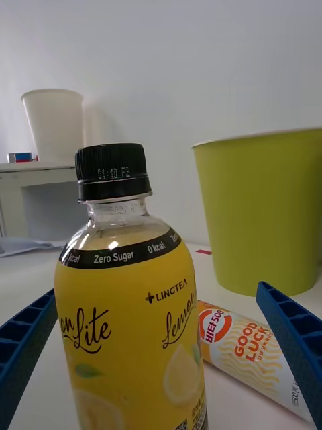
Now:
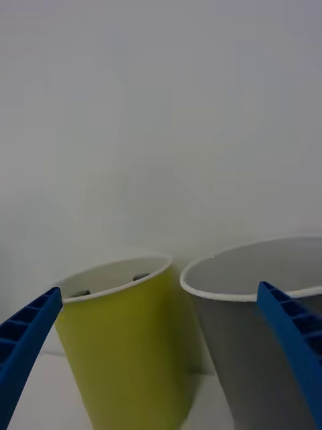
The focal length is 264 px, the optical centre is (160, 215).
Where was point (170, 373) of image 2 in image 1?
[307, 235]
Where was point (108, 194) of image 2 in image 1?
[256, 68]
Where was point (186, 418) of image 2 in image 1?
[310, 286]
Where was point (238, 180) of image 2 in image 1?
out of view
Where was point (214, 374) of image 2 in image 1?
out of view
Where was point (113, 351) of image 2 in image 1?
[260, 195]
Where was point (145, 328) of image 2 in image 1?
[297, 179]
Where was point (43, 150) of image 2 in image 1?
[189, 28]
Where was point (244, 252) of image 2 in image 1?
out of view
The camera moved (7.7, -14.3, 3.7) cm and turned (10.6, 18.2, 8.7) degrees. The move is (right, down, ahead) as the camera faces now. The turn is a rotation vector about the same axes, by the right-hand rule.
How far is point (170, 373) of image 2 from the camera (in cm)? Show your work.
Same point in image 1: (307, 235)
Lens distortion: small
Without the rotation = (307, 235) rotated by (-10.6, -18.2, -8.7) degrees = (218, 266)
Parallax in y = 266 - 373 = -107 px
Pixels from centre = 266 - 215 = 51 px
Depth = (focal length × move down - pixels from centre × move ahead) / parallax = (264 × (-14.3) - 51 × 3.7) / (-107) = (-3775.2 - 188.7) / (-107) = -3963.9 / (-107) = 37.0 cm
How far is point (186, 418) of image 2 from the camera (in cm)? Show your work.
Same point in image 1: (310, 286)
Lens distortion: small
Without the rotation = (310, 286) rotated by (-10.6, -18.2, -8.7) degrees = (230, 313)
Parallax in y = 313 - 418 = -105 px
Pixels from centre = 313 - 215 = 98 px
Depth = (focal length × move down - pixels from centre × move ahead) / parallax = (264 × (-14.3) - 98 × 3.7) / (-105) = (-3775.2 - 362.6) / (-105) = -4137.8 / (-105) = 39.4 cm
